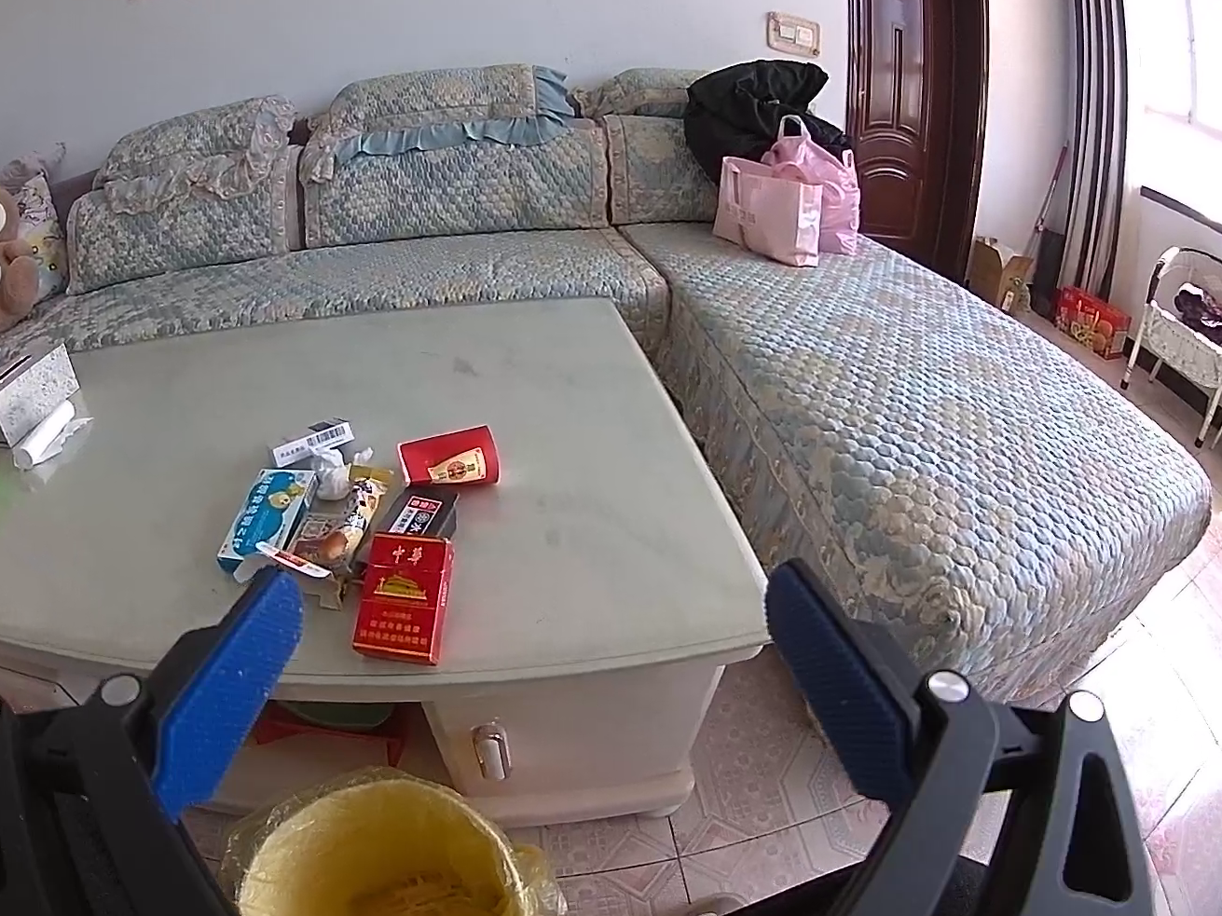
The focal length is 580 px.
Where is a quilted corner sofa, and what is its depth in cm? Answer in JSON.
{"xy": [865, 389], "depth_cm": 77.4}
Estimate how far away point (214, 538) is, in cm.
46.2
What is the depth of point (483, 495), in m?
0.521
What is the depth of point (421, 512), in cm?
45.8
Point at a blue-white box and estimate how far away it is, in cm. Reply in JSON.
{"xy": [266, 520], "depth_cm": 44.9}
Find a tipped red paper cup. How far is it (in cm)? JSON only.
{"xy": [450, 455], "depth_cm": 49.4}
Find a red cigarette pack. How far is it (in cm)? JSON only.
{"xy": [404, 599], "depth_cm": 36.6}
